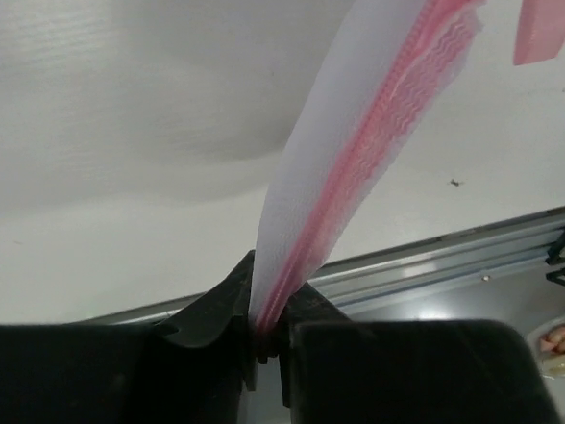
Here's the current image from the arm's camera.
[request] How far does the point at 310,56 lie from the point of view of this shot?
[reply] 19.0 centimetres
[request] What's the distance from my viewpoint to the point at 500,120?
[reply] 25.8 centimetres
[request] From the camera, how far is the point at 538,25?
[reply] 20.7 centimetres
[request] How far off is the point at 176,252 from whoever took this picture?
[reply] 27.8 centimetres
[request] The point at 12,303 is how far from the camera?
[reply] 27.5 centimetres
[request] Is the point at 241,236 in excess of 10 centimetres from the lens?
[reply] yes
